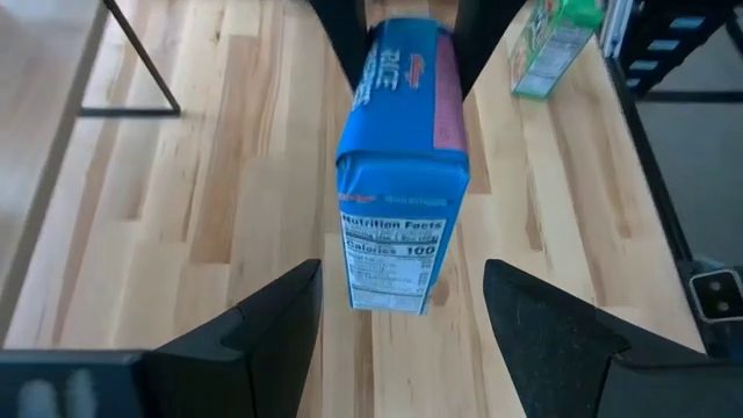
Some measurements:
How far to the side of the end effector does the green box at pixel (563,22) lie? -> 17.5 cm right
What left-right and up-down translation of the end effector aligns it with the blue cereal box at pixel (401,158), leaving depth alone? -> 0.2 cm left, then 3.3 cm up
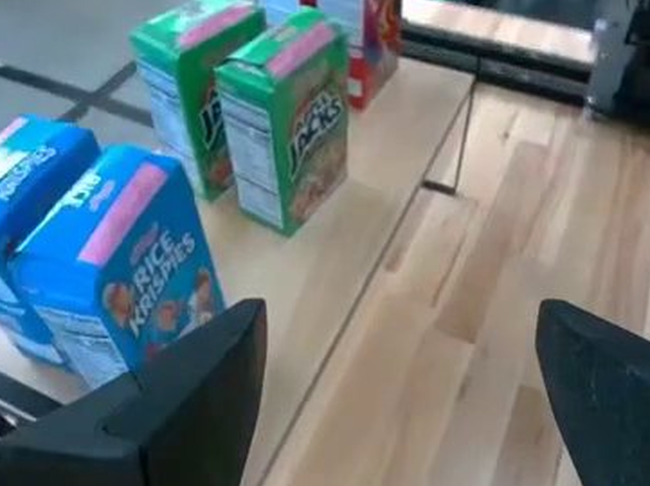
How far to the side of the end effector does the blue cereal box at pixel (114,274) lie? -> 10.5 cm left
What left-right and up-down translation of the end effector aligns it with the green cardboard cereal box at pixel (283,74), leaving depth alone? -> 4.9 cm left, then 2.6 cm up
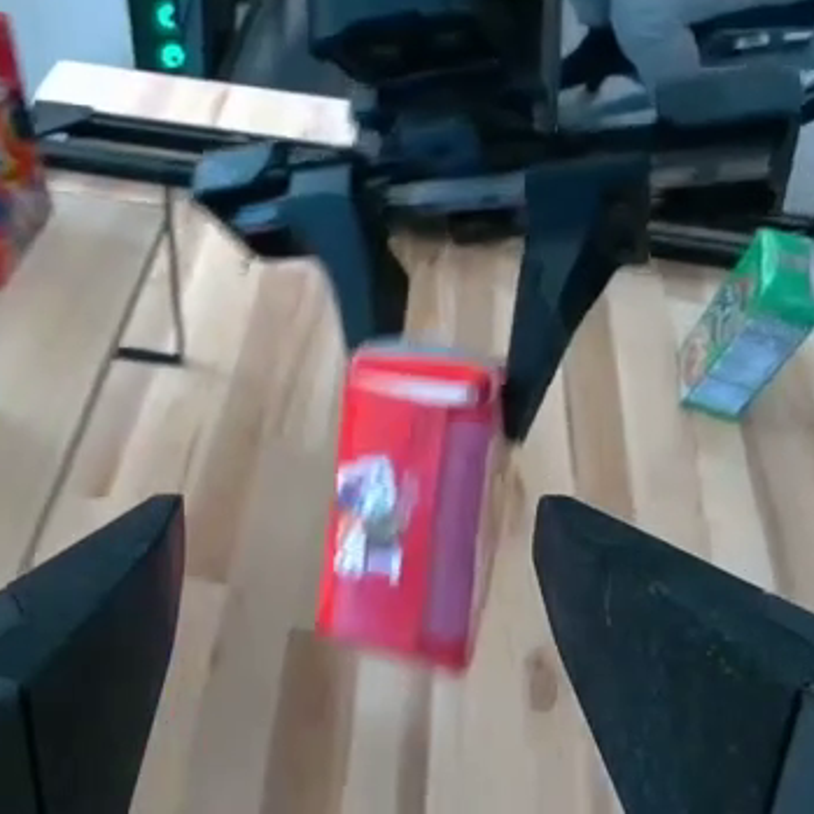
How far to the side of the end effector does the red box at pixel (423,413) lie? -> 1.8 cm right
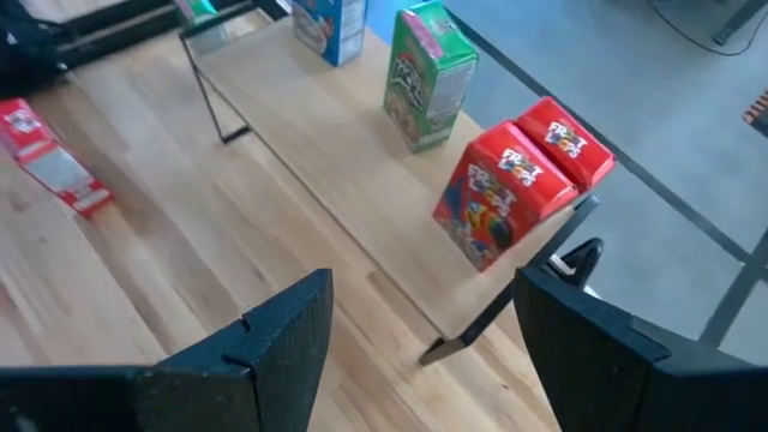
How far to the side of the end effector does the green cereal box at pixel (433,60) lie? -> 2.2 cm right
